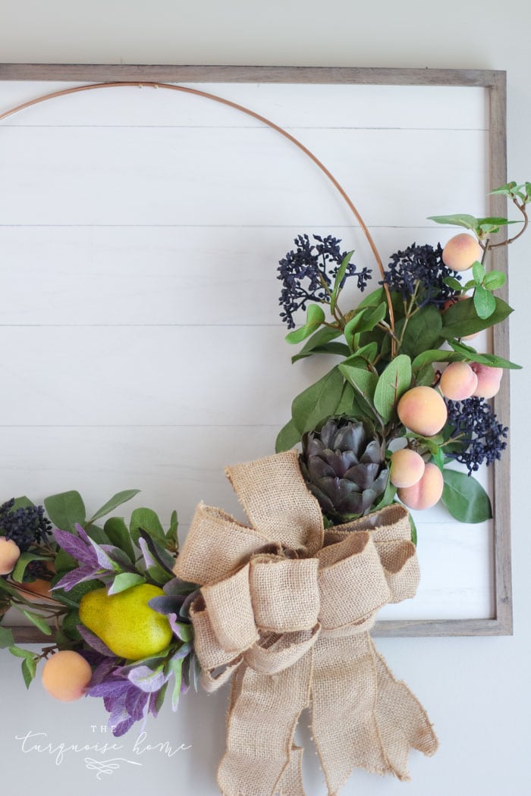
**Question:** distance from camera to the bow tail at pixel (401, 720), in mm?
**Answer:** Approx. 848 mm

**Question:** how far away is the pear at pixel (127, 621) from the camera in this shot
Use mm.
**Answer:** Approx. 758 mm

**Question:** What depth would a depth sensor at the camera report for the green leaf at pixel (470, 319), in mm?
**Answer:** Approx. 837 mm

**Question:** Estimate the camera's range to the dark blue berry cluster at pixel (312, 274). Use mm.
**Answer:** Approx. 816 mm

**Question:** Camera-to-peach at pixel (422, 411) range, in mm?
**Answer:** Approx. 797 mm

**Question:** What's the distance to the artichoke from the camera position, in mm?
**Answer:** Approx. 758 mm

**Question:** Could you estimate how far the surface at (313, 603) is from the camera, in mm?
**Answer:** Approx. 739 mm

**Question:** How do the surface at (2, 80) and the surface at (227, 633) compare, which is closer to the camera?
**Answer:** The surface at (227, 633)

